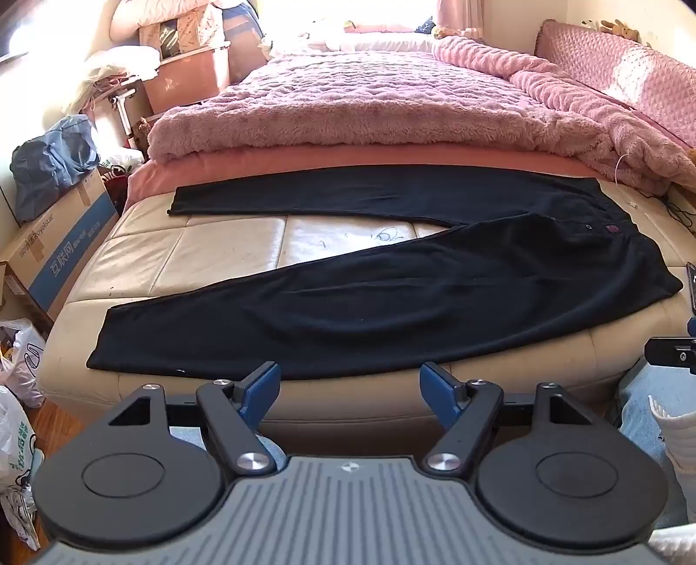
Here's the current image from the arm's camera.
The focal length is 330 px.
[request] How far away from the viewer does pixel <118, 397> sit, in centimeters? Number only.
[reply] 30.8
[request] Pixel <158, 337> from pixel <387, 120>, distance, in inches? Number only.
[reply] 23.7
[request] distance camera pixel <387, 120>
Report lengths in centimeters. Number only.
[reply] 63.1
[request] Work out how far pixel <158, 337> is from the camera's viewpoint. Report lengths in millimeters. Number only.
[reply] 352
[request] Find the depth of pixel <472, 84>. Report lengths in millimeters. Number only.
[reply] 1036
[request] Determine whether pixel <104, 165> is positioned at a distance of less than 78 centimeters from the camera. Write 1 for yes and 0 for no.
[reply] 0
